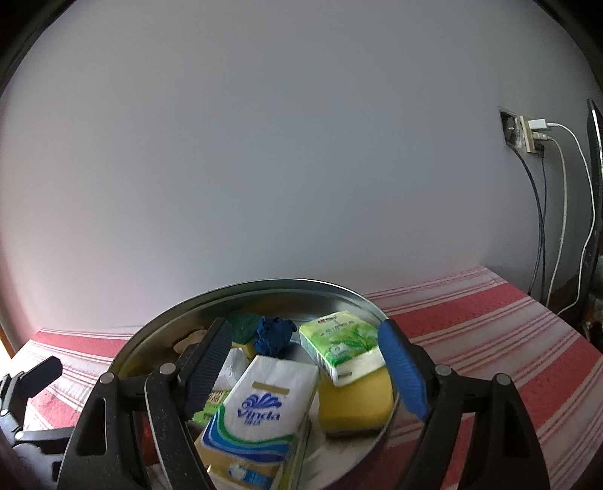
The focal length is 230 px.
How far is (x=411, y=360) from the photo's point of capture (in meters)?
0.076

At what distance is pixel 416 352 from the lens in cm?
8.0

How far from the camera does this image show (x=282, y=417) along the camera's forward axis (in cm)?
11.9

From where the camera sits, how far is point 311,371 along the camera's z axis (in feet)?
0.521

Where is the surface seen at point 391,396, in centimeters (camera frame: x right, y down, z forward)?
(6.5, 10.1, 13.7)

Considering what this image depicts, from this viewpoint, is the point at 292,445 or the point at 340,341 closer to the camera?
the point at 292,445

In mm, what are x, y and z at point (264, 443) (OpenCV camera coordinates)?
(-21, 107, 100)

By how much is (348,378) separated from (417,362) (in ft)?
0.321

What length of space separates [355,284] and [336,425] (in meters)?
0.251

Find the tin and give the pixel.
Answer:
(158,328)

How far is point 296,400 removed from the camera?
132mm

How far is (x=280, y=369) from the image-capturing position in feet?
0.526

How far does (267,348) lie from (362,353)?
10.8cm

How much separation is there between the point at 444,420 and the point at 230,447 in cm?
11.5

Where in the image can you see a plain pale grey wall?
(263,150)

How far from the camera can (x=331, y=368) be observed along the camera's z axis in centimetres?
15.5

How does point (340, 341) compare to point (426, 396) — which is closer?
point (426, 396)

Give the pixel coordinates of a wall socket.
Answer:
[524, 134]

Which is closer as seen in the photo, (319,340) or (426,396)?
(426,396)

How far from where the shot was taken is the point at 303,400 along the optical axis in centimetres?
13.4
